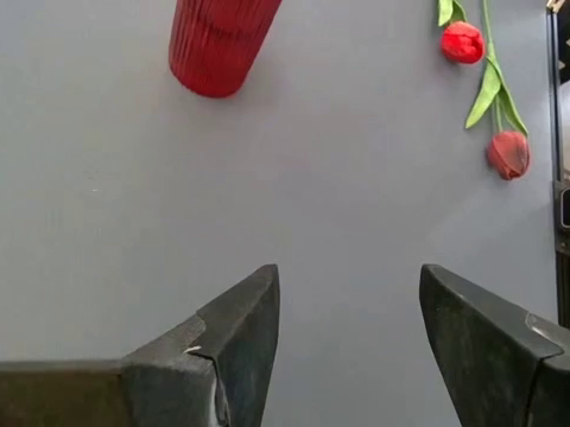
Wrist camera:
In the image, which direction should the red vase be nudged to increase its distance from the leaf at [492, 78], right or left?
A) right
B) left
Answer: B
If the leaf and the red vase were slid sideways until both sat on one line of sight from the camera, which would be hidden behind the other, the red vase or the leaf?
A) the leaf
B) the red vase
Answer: A
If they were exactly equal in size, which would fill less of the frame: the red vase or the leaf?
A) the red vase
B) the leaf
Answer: B
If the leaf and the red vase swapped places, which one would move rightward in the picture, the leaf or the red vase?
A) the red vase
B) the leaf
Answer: A
